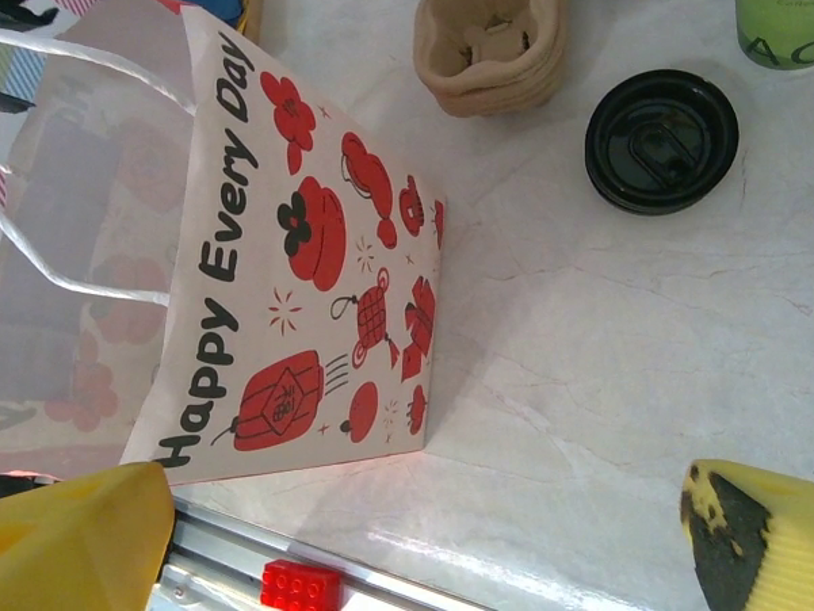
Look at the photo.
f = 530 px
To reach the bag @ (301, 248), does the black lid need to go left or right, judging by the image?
Left.

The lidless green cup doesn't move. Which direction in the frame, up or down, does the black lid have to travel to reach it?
Up.

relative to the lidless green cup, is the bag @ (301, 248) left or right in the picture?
Left.

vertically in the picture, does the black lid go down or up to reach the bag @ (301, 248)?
Down.

